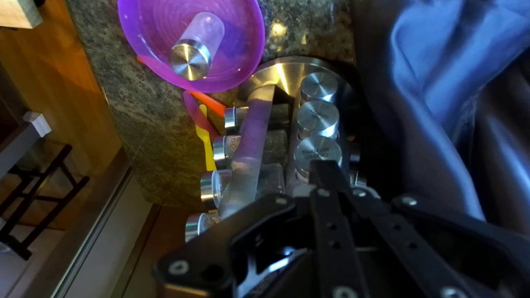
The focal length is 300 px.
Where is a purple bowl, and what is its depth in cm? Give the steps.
Position in the image: (155, 20)
Edge pixels: (131, 46), (263, 46)
Size in the image = 263 − 131 = 132 px
Actual size ≈ 17.9 cm
Depth = focal length × actual size / size in the image = 300 × 17.9 / 132 = 40.7 cm
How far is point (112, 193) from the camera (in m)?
0.787
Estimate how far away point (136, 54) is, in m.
0.440
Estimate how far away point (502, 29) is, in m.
0.313
